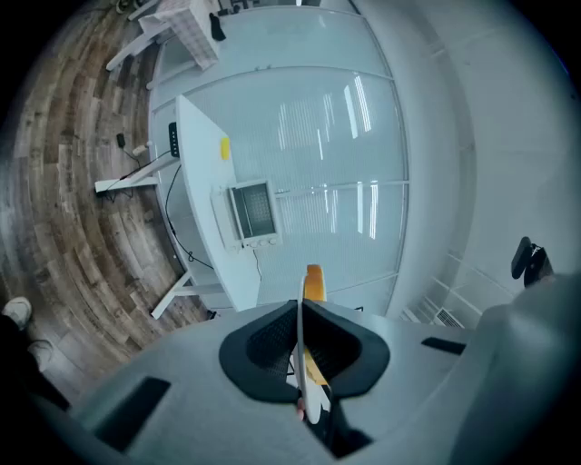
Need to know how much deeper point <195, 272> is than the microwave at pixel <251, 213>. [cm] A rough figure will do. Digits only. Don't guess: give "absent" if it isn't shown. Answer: 16
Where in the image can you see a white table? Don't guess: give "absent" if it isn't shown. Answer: <204, 227>
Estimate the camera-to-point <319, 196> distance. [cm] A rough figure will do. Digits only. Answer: 110
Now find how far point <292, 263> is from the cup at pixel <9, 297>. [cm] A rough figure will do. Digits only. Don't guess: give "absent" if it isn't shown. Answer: absent
